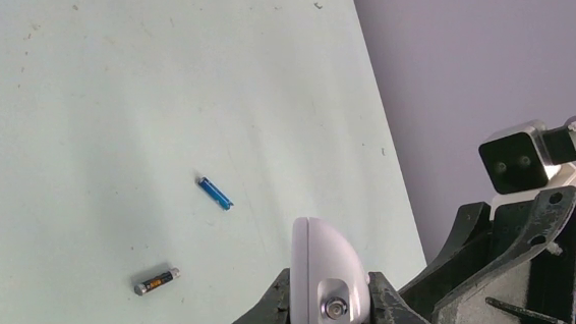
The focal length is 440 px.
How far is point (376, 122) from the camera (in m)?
0.827
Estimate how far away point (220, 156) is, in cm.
48.3
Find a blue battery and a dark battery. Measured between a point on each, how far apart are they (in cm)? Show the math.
Blue battery: at (207, 185), depth ~ 45.3 cm
Dark battery: at (148, 285), depth ~ 37.4 cm
Difference in the image plane ~ 9.6 cm
Depth difference = 45.3 - 37.4 = 7.9 cm
Distance = sqrt(difference in the image plane**2 + depth difference**2) = sqrt(9.6**2 + 7.9**2) = 12.4 cm
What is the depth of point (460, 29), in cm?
82.3
